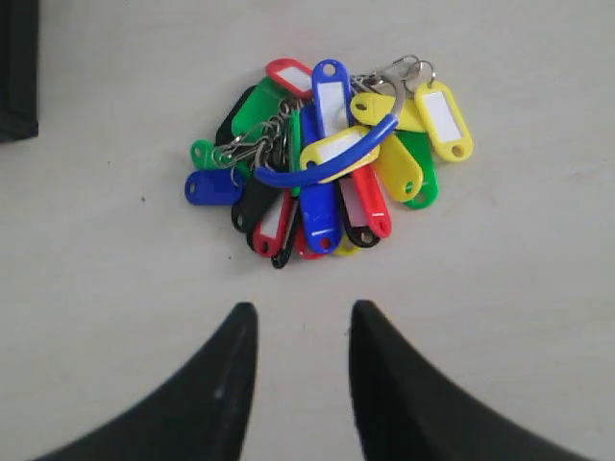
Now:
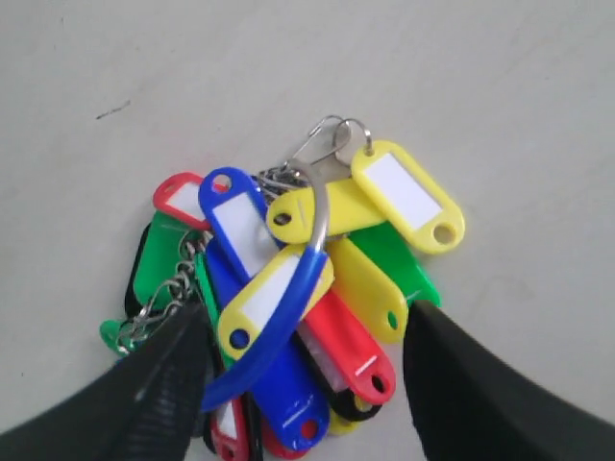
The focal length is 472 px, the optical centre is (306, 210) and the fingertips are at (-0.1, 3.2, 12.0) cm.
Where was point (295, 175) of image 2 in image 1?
[378, 82]
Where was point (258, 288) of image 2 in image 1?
[330, 142]
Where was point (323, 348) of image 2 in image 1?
[356, 194]
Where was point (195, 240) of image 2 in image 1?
[291, 104]
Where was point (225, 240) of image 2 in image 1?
[319, 107]
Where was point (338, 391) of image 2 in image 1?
[353, 226]
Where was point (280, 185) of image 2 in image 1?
[362, 87]
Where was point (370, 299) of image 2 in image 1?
[398, 172]
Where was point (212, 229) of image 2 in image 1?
[313, 96]
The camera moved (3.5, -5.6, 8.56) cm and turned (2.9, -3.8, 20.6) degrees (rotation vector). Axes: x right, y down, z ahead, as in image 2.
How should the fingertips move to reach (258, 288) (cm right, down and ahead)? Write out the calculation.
Same point in image 1: (330, 142)
Lens distortion: small
Without the rotation = (330, 142) rotated by (-2.9, 3.8, -20.6) degrees = (339, 156)
Parallax in y = 156 - 288 = -132 px
Pixels from centre = 156 - 210 = -54 px
Depth = (focal length × move down - pixels from centre × move ahead) / parallax = (472 × (-5.6) - (-54) × 8.56) / (-132) = (-2643.2 - (-462.24)) / (-132) = -2180.96 / (-132) = 16.5 cm
Right of the camera = (x - centre x) × depth / focal length = (258 - 306) × 16.5 / 472 = -1.7 cm
Down from the camera = (y - centre y) × depth / focal length = (288 - 210) × 16.5 / 472 = 2.7 cm
From the fingertips = (right, down, depth) - fingertips = (-1.7, 2.7, 16.5) - (-0.1, 3.2, 12.0) = (-1.6, -0.5, 4.5) cm
Between the fingers? no
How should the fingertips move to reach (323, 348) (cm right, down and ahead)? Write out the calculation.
Same point in image 1: (356, 194)
Lens distortion: small
Without the rotation = (356, 194) rotated by (-2.9, 3.8, -20.6) degrees = (383, 195)
Parallax in y = 195 - 348 = -153 px
Pixels from centre = 195 - 210 = -15 px
Depth = (focal length × move down - pixels from centre × move ahead) / parallax = (472 × (-5.6) - (-15) × 8.56) / (-153) = (-2643.2 - (-128.4)) / (-153) = -2514.8 / (-153) = 16.4 cm
Right of the camera = (x - centre x) × depth / focal length = (323 - 306) × 16.4 / 472 = 0.6 cm
Down from the camera = (y - centre y) × depth / focal length = (348 - 210) × 16.4 / 472 = 4.8 cm
From the fingertips = (right, down, depth) - fingertips = (0.6, 4.8, 16.4) - (-0.1, 3.2, 12.0) = (0.7, 1.6, 4.4) cm
Between the fingers? no
